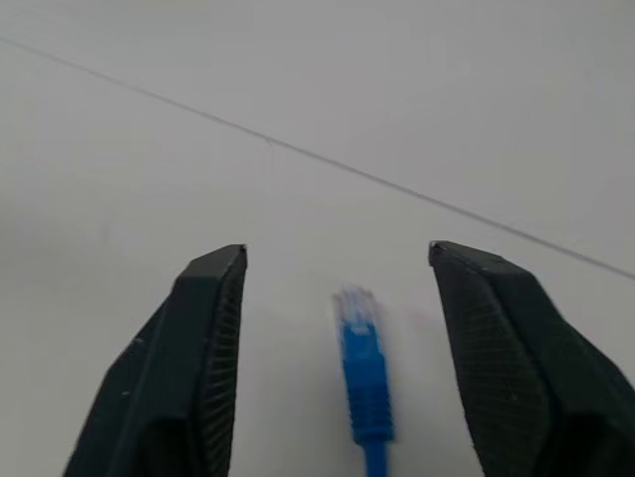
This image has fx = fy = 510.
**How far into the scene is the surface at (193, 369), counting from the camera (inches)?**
The camera is 2.4 inches from the surface at (193, 369).

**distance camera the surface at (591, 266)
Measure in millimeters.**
Roughly 178 millimeters.

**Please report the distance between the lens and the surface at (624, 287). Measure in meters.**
Maybe 0.173 meters.

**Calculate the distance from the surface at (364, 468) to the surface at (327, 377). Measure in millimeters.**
It's about 24 millimeters.

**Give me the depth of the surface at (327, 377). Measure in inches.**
Around 5.5 inches.

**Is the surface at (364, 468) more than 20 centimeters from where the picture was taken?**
no

